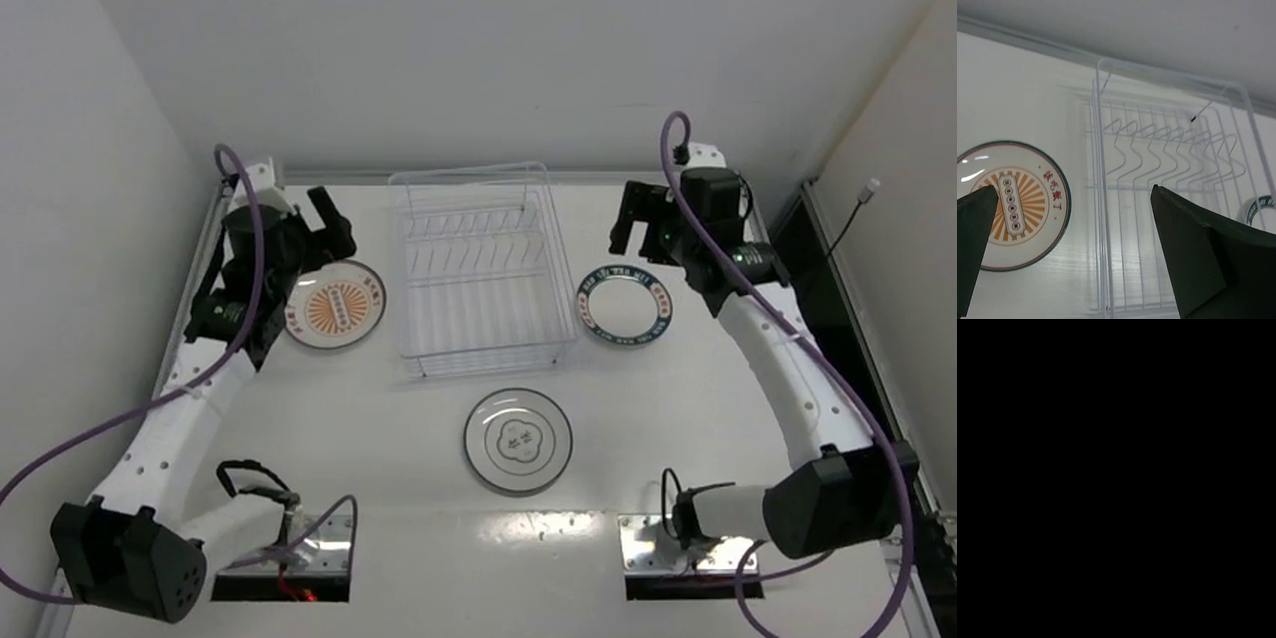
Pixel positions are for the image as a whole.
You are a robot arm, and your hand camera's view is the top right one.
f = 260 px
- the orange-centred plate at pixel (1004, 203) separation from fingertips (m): 0.289
